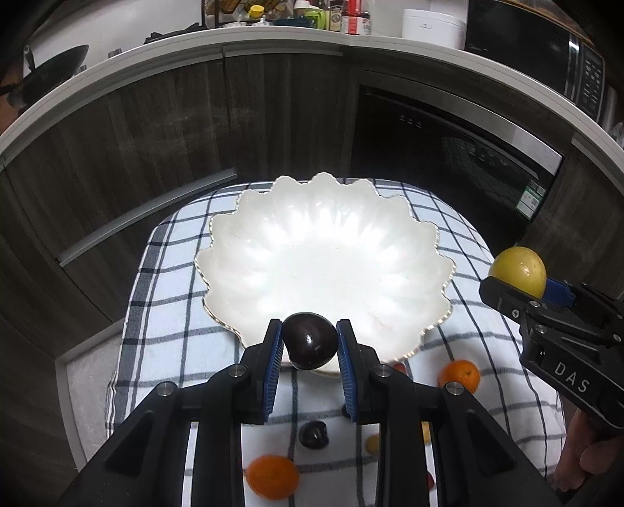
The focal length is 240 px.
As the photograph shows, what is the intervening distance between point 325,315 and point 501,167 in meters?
0.50

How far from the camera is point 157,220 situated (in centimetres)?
53.4

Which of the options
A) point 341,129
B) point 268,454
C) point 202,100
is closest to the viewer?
point 268,454

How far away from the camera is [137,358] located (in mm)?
210

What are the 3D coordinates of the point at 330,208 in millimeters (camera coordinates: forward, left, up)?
(346, -34, 85)

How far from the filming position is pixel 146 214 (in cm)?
50.3

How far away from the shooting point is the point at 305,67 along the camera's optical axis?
47.9 centimetres

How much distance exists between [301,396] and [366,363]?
160 millimetres

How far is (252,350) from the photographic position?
3.56 inches

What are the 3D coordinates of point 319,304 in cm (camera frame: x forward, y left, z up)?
(27.1, -1.3, -4.4)

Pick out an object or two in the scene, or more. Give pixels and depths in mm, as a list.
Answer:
- dark plum (309, 344): 104 mm
- empty white scalloped bowl (241, 250): 294 mm
- checked cloth (164, 312): 254 mm

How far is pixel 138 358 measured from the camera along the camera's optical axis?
8.29 inches

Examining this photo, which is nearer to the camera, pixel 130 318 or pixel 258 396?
pixel 258 396

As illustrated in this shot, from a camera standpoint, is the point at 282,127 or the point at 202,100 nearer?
the point at 202,100

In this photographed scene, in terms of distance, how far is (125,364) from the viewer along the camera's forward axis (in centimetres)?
20.0

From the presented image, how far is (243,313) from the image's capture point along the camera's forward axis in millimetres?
235

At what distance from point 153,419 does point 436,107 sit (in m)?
0.67

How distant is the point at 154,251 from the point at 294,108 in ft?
1.71
